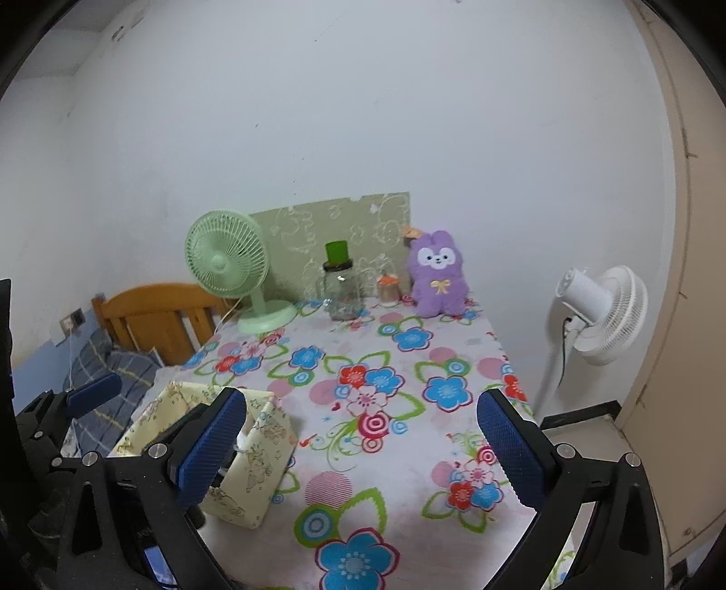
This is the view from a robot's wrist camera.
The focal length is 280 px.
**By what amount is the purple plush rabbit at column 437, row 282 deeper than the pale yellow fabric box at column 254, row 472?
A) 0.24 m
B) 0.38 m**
B)

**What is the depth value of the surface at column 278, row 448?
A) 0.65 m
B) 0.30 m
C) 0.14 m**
B)

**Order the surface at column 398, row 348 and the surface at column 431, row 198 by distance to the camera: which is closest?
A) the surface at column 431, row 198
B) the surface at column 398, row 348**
B)

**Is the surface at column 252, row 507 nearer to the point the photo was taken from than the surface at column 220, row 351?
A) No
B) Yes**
B)

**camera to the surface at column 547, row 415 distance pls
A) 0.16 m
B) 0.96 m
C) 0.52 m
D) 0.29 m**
B)

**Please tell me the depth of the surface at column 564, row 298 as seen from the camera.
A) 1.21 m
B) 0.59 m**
B)

